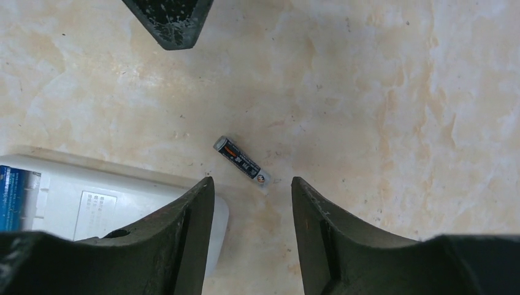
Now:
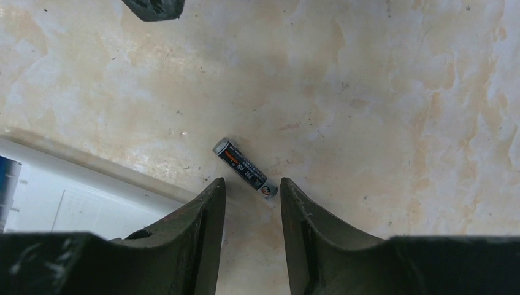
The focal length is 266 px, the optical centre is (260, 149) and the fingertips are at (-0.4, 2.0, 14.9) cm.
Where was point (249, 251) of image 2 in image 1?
[248, 236]
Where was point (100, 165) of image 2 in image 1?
[113, 168]
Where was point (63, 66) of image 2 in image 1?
[79, 81]
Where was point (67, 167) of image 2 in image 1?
[83, 172]
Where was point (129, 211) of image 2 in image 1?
[143, 203]
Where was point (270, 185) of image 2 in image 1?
[264, 174]
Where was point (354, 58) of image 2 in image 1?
[324, 64]
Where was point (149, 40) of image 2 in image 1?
[155, 56]
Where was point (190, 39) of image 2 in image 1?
[189, 54]
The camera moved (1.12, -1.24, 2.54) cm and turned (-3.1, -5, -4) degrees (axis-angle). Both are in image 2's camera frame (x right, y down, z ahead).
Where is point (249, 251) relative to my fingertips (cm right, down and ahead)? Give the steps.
In image 1: (248, 236)
Lens distortion: small
Without the rotation = (248, 236) rotated by (3.1, 5, 4) degrees = (266, 220)
Disparity in y = 220 − 251 = -31 px
Pixels from centre = 220 − 149 = 71 px
Depth = (focal length × move down − pixels from centre × move ahead) / disparity = (266 × (-1.24) − 71 × 2.54) / (-31) = (-329.84 − 180.34) / (-31) = -510.18 / (-31) = 16.5 cm
Right of the camera = (x − centre x) × depth / focal length = (249 − 260) × 16.5 / 266 = -0.7 cm
Down from the camera = (y − centre y) × depth / focal length = (251 − 149) × 16.5 / 266 = 6.3 cm
Offset = (right, down, depth) − fingertips = (-0.7, 6.3, 16.5) − (-0.4, 2.0, 14.9) = (-0.3, 4.3, 1.6) cm
Between the fingers? no
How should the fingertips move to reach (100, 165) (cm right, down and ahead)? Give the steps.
In image 1: (113, 168)
Lens distortion: small
Without the rotation = (113, 168) rotated by (3.1, 5, 4) degrees = (142, 144)
Disparity in x = 142 − 100 = 42 px
Pixels from centre = 142 − 260 = -118 px
Depth = (focal length × move right − pixels from centre × move ahead) / disparity = (266 × 1.12 − (-118) × 2.54) / 42 = (297.92 − (-299.72)) / 42 = 597.64 / 42 = 14.2 cm
Right of the camera = (x − centre x) × depth / focal length = (100 − 260) × 14.2 / 266 = -8.5 cm
Down from the camera = (y − centre y) × depth / focal length = (165 − 149) × 14.2 / 266 = 0.9 cm
Offset = (right, down, depth) − fingertips = (-8.5, 0.9, 14.2) − (-0.4, 2.0, 14.9) = (-8.1, -1.1, -0.7) cm
Between the fingers? no
